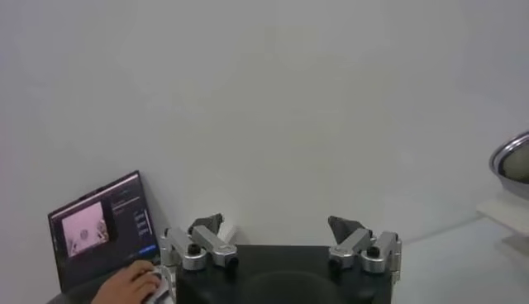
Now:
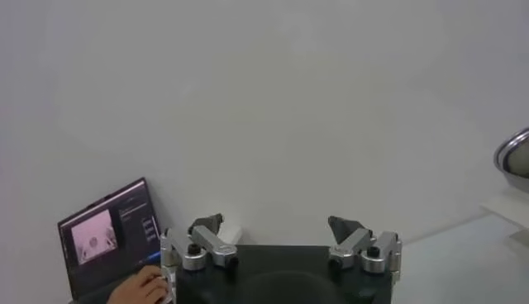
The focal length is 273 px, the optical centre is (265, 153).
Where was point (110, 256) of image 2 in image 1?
[100, 249]
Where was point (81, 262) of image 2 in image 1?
[71, 254]
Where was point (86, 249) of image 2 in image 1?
[76, 241]
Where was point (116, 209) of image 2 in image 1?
[108, 202]
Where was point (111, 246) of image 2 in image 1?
[102, 239]
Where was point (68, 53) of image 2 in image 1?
[64, 41]
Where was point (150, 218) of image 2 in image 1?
[143, 212]
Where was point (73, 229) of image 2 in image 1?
[63, 220]
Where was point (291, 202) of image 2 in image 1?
[285, 201]
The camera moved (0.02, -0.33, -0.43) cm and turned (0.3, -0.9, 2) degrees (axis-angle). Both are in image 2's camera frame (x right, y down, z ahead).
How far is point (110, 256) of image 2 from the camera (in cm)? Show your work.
Same point in image 1: (100, 249)
Lens distortion: small
Without the rotation = (100, 249) rotated by (-0.3, 0.9, -2) degrees = (109, 255)
Disparity in x = 109 - 110 = -1 px, too small to triangulate
Depth by eye ~ 78.3 cm
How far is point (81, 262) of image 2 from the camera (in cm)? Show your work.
Same point in image 1: (71, 254)
Lens distortion: small
Without the rotation = (71, 254) rotated by (-0.3, 0.9, -2) degrees = (81, 261)
Disparity in y = 261 - 262 = -1 px, too small to triangulate
Depth by eye ~ 80.7 cm
